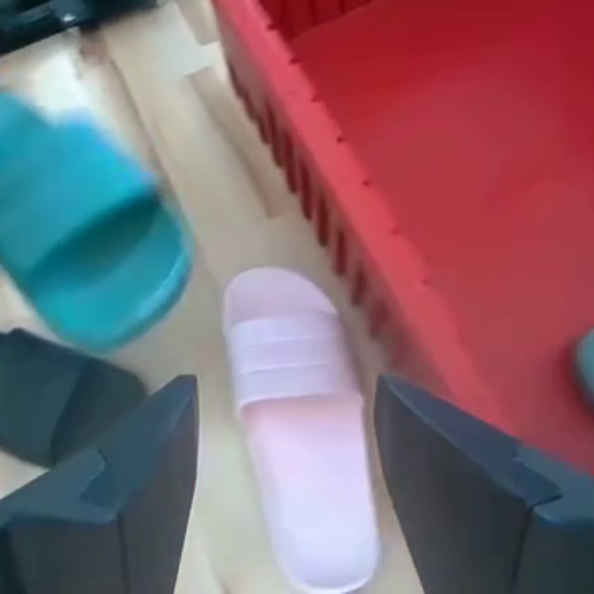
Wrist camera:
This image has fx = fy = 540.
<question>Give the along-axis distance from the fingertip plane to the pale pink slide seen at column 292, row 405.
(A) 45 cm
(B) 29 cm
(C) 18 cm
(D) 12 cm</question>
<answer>B</answer>
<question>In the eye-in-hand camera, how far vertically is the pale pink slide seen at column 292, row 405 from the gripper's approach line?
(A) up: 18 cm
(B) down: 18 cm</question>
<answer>B</answer>
